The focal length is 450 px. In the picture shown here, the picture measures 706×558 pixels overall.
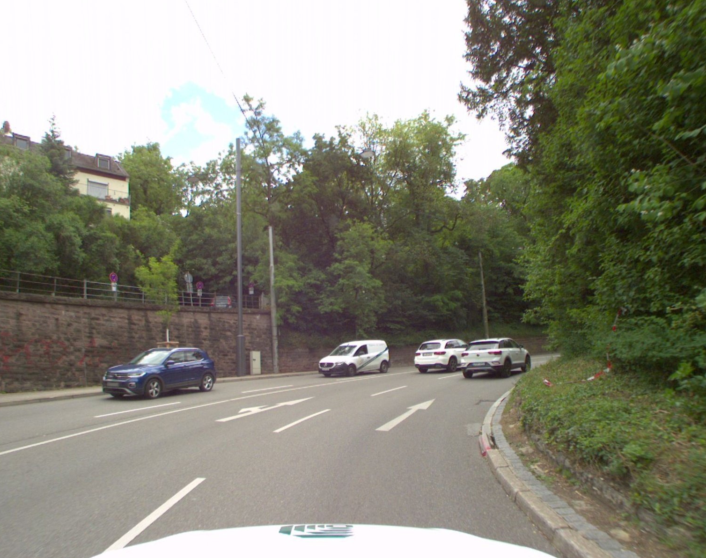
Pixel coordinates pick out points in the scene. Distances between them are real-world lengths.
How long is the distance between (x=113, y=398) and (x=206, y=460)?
931 centimetres

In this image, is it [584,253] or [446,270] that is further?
[446,270]

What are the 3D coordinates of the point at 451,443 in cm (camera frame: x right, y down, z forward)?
(157, 263, 722)

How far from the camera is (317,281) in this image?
29679mm

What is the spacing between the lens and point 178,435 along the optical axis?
7.60 m

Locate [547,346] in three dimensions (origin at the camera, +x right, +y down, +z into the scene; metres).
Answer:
(4.99, 1.79, 12.28)

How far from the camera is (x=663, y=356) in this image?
501 cm

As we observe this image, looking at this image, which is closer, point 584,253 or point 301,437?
point 301,437

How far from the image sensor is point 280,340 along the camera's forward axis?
95.8 ft

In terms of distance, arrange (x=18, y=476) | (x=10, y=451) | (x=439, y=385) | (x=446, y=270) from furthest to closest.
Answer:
(x=446, y=270), (x=439, y=385), (x=10, y=451), (x=18, y=476)

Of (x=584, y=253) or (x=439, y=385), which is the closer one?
(x=584, y=253)

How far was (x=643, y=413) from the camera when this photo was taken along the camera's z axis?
482 centimetres

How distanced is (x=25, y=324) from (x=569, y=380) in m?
18.3

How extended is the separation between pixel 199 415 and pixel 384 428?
4.31 m

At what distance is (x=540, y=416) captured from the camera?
6.33 metres

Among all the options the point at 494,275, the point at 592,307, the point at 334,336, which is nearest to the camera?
the point at 592,307

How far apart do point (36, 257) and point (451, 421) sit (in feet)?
83.0

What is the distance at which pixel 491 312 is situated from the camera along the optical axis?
43.3 m

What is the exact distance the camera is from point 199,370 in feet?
49.6

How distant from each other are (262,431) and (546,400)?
4.81 meters

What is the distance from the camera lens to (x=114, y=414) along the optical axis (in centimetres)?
1001

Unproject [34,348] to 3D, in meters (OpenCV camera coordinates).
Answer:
(-12.31, 2.57, 16.21)

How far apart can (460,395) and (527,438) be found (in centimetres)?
658
